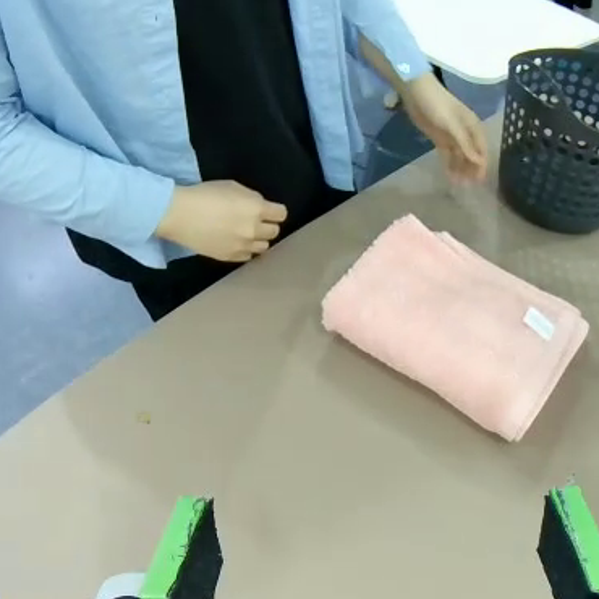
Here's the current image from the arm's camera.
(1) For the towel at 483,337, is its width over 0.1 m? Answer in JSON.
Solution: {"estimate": true}
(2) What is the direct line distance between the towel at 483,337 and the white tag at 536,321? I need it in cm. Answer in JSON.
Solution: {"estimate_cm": 7}
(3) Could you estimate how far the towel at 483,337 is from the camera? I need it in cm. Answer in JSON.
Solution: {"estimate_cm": 61}
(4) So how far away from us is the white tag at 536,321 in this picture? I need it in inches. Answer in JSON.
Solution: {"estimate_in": 25}
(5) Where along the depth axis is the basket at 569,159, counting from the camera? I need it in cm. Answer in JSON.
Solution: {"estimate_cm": 70}
